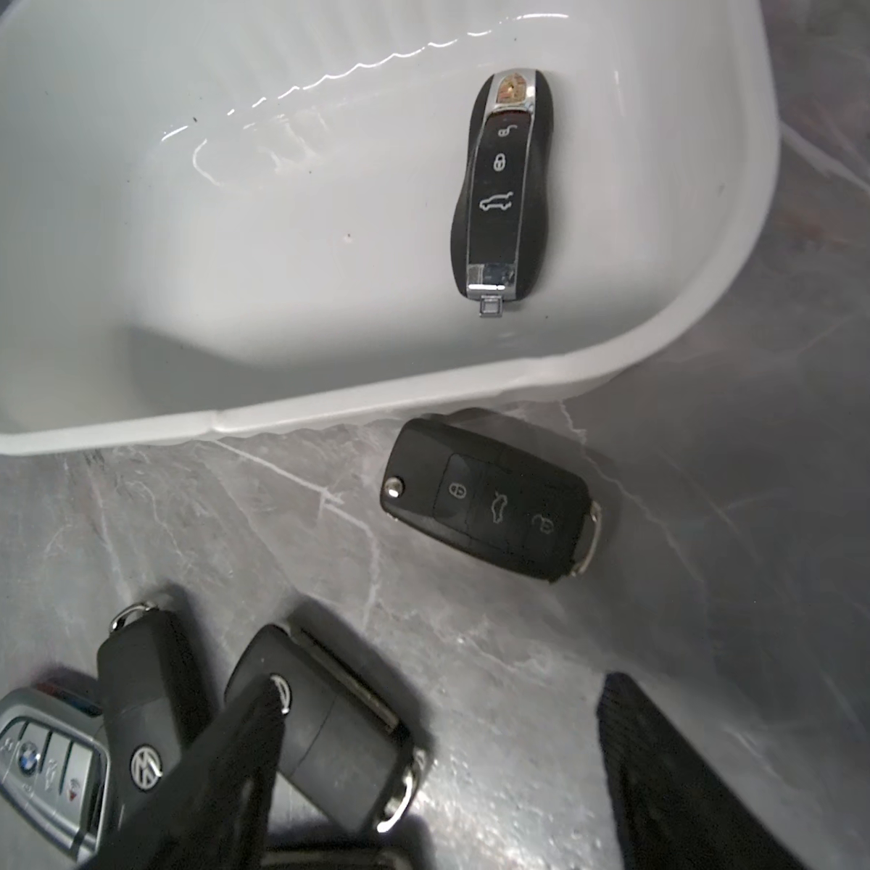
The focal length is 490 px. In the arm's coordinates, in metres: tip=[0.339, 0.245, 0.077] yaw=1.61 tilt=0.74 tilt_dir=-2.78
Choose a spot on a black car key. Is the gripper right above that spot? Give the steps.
Black car key: at (472, 491)
Where the gripper would land: (484, 640)
Gap right in the picture ≈ 0.001 m
Gap up in the picture ≈ 0.043 m
Picture right, in the arm's axes = (cos(yaw), sin(yaw)) = (cos(1.61), sin(1.61)) = (-0.039, 0.999)
Picture up, in the arm's axes = (-sin(yaw), cos(yaw)) = (-0.999, -0.039)
Move = gap right * picture right + gap up * picture up = 0.001 * (-0.039, 0.999) + 0.043 * (-0.999, -0.039) = (-0.043, -0.001) m
Target = tip + move = (0.339, 0.245) + (-0.043, -0.001) = (0.296, 0.244) m
Length of the move = sqrt((-0.043)^2 + (-0.001)^2) = 0.043 m
Lined up (within 0.02 m)? 0.043 >= 0.02, so no
